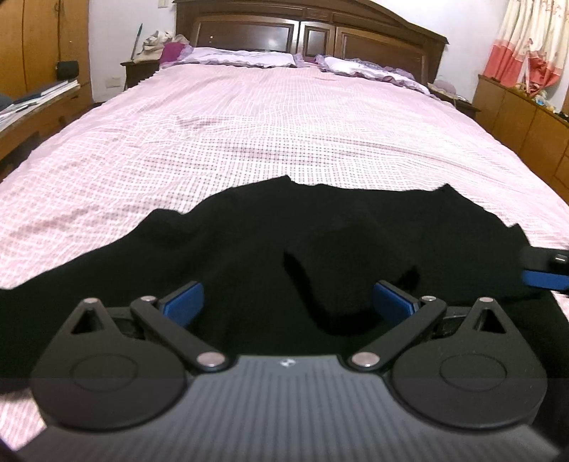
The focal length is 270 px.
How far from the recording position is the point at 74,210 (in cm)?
24.7

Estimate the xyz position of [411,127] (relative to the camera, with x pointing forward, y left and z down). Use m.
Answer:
(0.653, -0.344, -0.257)

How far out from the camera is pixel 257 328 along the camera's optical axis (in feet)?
0.59

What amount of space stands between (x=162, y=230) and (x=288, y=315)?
144 mm

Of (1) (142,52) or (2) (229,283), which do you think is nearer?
(2) (229,283)

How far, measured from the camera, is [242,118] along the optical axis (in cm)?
51.9

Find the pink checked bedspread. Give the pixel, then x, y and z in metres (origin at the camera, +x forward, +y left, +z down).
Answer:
(284, 124), at (0.507, 0.008, -0.190)

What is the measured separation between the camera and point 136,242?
0.23 metres

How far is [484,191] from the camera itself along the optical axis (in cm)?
41.4

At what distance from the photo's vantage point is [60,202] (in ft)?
0.82

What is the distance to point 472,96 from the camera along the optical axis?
1.88 meters

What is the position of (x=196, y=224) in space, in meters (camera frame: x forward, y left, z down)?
(0.257, 0.093, 0.004)

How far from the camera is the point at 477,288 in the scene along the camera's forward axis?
224 mm

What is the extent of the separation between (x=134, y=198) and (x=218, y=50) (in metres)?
1.52

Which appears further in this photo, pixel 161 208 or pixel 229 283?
pixel 161 208

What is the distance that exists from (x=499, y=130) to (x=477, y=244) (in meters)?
2.12

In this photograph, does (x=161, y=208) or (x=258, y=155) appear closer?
(x=161, y=208)

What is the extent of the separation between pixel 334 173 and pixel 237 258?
203 mm

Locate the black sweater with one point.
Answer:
(320, 256)
